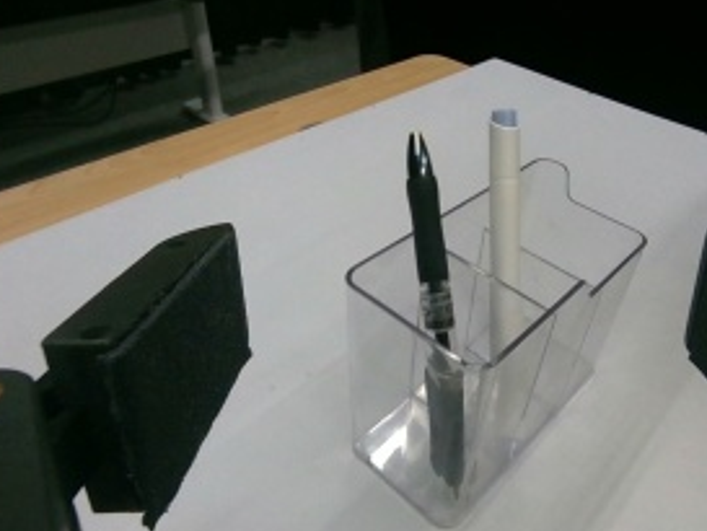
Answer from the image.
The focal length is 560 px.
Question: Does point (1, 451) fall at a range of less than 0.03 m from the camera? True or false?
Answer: false

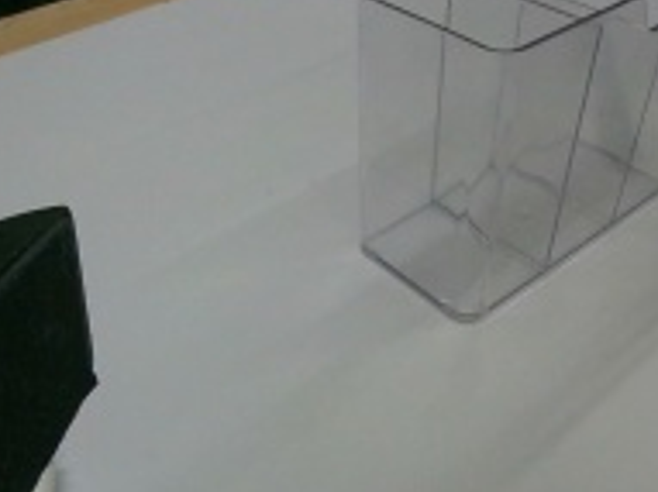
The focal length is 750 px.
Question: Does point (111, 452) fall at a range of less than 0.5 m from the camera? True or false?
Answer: true

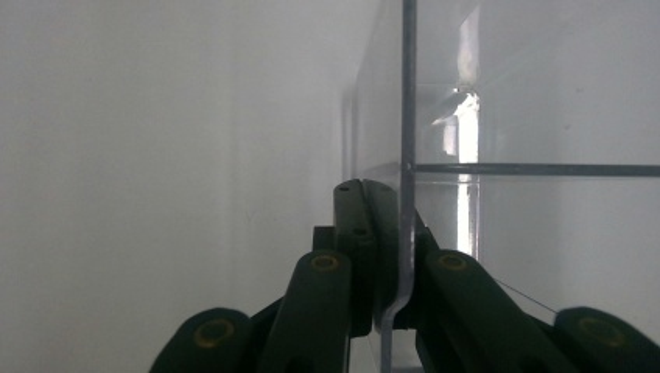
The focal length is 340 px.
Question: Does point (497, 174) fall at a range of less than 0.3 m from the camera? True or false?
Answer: true

